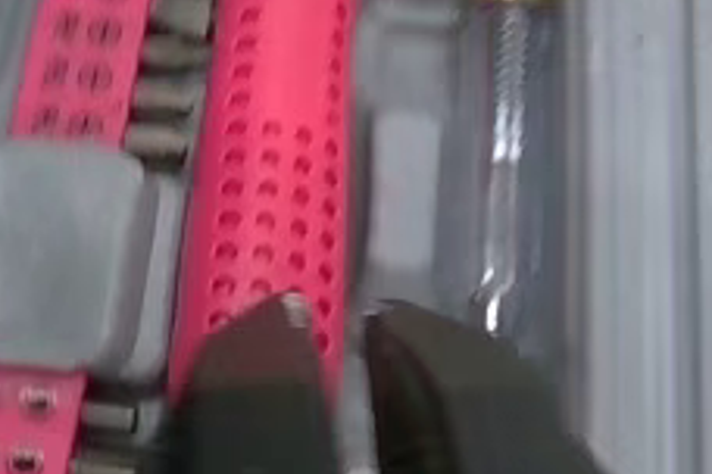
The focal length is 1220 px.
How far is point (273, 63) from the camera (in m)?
0.174
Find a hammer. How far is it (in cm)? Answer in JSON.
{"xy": [282, 63], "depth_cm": 17.4}
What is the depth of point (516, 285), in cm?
16.5
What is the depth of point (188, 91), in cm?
18.0
